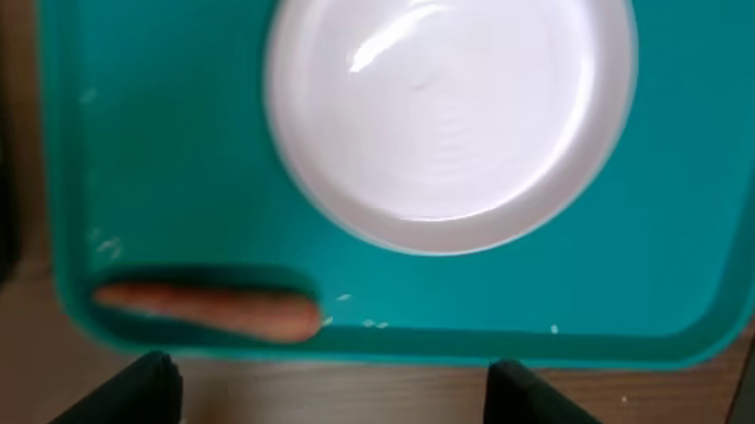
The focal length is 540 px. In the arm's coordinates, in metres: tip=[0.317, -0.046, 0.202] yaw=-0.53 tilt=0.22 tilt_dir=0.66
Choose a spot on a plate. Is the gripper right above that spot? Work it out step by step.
Plate: at (453, 45)
Where the gripper would land: (303, 158)
Error right in the picture ≈ 0.079 m
Error up in the picture ≈ 0.060 m
Picture right, in the arm's axes = (cos(yaw), sin(yaw)) = (cos(-0.53), sin(-0.53)) = (0.863, -0.506)
Picture up, in the arm's axes = (-sin(yaw), cos(yaw)) = (0.506, 0.863)
Move = error right × picture right + error up × picture up = 0.079 × (0.863, -0.506) + 0.060 × (0.506, 0.863) = (0.099, 0.012) m
Target = tip + move = (0.317, -0.046) + (0.099, 0.012) = (0.416, -0.034) m
Length of the move = √(0.099² + 0.012²) = 0.100 m
Lined up (within 0.02 m)? 0.100 ≥ 0.02, so no
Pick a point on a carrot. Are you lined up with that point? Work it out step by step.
Carrot: at (275, 318)
Where the gripper would land: (303, 158)
Error right in the picture ≈ -0.016 m
Error up in the picture ≈ -0.087 m
Picture right, in the arm's axes = (cos(yaw), sin(yaw)) = (cos(-0.53), sin(-0.53)) = (0.863, -0.506)
Picture up, in the arm's axes = (-sin(yaw), cos(yaw)) = (0.506, 0.863)
Move = error right × picture right + error up × picture up = -0.016 × (0.863, -0.506) + (-0.087) × (0.506, 0.863) = (-0.058, -0.067) m
Target = tip + move = (0.317, -0.046) + (-0.058, -0.067) = (0.259, -0.113) m
Length of the move = √((-0.058)² + (-0.067)²) = 0.089 m
Lined up (within 0.02 m)? 0.089 ≥ 0.02, so no
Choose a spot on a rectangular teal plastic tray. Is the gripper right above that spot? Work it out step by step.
Rectangular teal plastic tray: at (622, 288)
Where the gripper would land: (303, 158)
Error right in the picture ≈ 0.199 m
Error up in the picture ≈ -0.085 m
Picture right, in the arm's axes = (cos(yaw), sin(yaw)) = (cos(-0.53), sin(-0.53)) = (0.863, -0.506)
Picture up, in the arm's axes = (-sin(yaw), cos(yaw)) = (0.506, 0.863)
Move = error right × picture right + error up × picture up = 0.199 × (0.863, -0.506) + (-0.085) × (0.506, 0.863) = (0.129, -0.174) m
Target = tip + move = (0.317, -0.046) + (0.129, -0.174) = (0.446, -0.220) m
Length of the move = √(0.129² + (-0.174)²) = 0.217 m
Lined up (within 0.02 m)? 0.217 ≥ 0.02, so no
